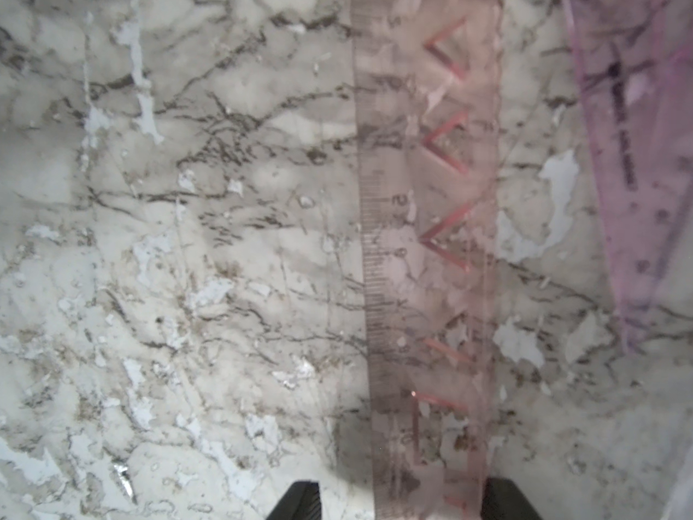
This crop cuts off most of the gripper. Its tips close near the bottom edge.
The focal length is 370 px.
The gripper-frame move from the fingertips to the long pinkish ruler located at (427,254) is 0.8 cm to the right, 5.7 cm up and 2.1 cm forward.
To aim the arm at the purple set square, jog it 5.3 cm to the right and 8.1 cm up.
